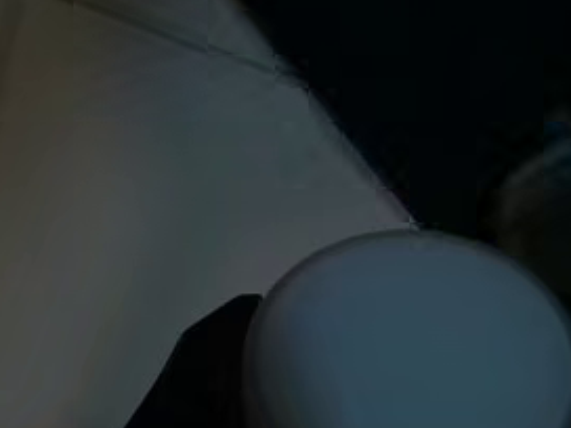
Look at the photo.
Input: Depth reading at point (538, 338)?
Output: ~3.3 inches
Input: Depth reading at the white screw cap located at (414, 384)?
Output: ~3.2 inches
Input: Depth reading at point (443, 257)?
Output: ~3.7 inches
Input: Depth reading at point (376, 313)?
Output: ~3.4 inches
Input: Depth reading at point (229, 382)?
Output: ~3.3 inches
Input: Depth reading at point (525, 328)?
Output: ~3.3 inches
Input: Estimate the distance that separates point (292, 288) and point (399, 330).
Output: ~0.5 inches
